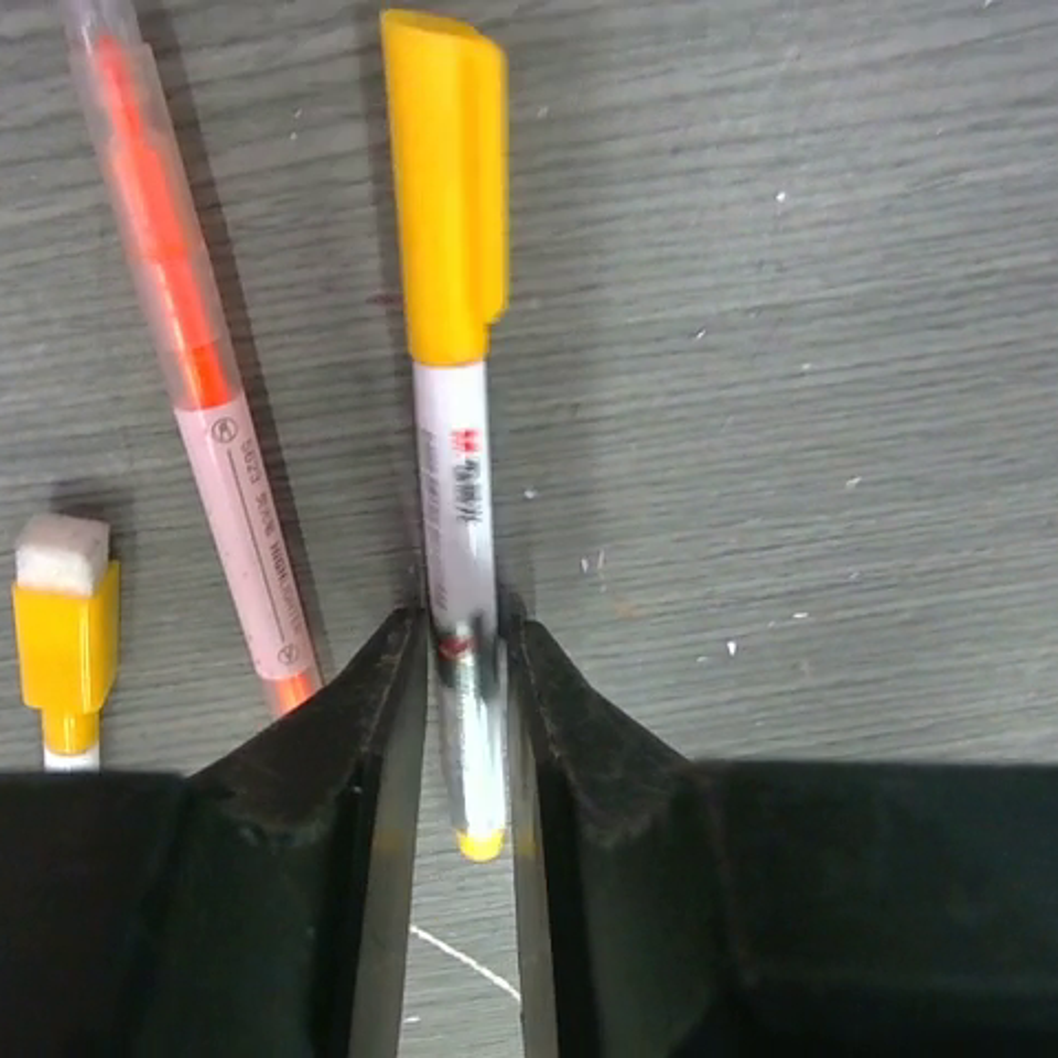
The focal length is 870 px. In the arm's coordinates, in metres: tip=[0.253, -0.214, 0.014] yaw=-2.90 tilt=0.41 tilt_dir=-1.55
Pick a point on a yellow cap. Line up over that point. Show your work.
Yellow cap: pixel (446, 82)
Going straight down, the gripper lands at: (461, 631)
Error right in the picture ≈ -0.003 m
Error up in the picture ≈ 0.084 m
Picture right, in the arm's axes = (cos(yaw), sin(yaw)) = (cos(-2.90), sin(-2.90)) = (-0.971, -0.239)
Picture up, in the arm's axes = (-sin(yaw), cos(yaw)) = (0.239, -0.971)
Move = error right × picture right + error up × picture up = -0.003 × (-0.971, -0.239) + 0.084 × (0.239, -0.971) = (0.023, -0.081) m
New position = tip + move = (0.253, -0.214) + (0.023, -0.081) = (0.276, -0.295) m
Distance to move = √(0.023² + (-0.081)²) = 0.084 m
Lined up before moving (within 0.02 m)? 0.084 ≥ 0.02, so no
